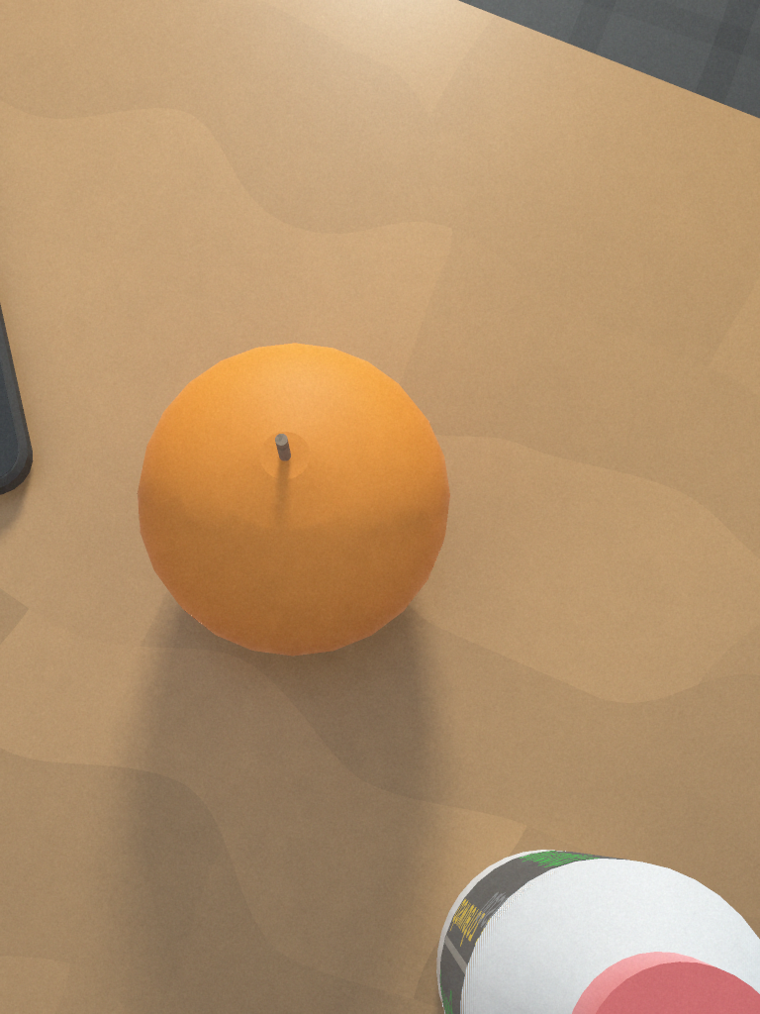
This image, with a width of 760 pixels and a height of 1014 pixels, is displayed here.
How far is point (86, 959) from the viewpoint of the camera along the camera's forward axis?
27.3 cm

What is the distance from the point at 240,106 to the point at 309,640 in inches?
6.73

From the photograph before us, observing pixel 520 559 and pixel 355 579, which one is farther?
pixel 520 559

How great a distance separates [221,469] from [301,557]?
2.5cm

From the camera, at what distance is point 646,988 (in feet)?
0.51

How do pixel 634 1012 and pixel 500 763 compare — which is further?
pixel 500 763

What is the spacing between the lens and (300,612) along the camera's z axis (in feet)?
0.80

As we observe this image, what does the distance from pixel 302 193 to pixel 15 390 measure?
98 millimetres

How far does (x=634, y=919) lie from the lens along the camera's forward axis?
0.594 feet

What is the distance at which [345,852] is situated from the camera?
0.28 meters

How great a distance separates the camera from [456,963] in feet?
0.73

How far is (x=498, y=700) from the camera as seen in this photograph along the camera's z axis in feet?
0.95

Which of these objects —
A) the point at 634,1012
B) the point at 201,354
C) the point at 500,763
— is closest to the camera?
the point at 634,1012

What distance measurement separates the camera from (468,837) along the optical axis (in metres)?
0.28

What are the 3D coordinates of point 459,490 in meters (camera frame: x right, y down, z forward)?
(0.021, -0.004, 0.304)

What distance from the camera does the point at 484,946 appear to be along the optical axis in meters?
0.19

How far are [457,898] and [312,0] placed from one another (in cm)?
26.0

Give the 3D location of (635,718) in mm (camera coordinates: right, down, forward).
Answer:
(65, 53, 289)

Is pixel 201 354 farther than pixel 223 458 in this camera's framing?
Yes

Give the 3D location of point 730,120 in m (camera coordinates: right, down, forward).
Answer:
(0.103, -0.113, 0.335)

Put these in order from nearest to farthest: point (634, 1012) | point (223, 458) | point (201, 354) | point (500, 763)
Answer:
1. point (634, 1012)
2. point (223, 458)
3. point (500, 763)
4. point (201, 354)

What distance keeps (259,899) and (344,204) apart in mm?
189

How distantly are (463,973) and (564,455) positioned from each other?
14.5 centimetres
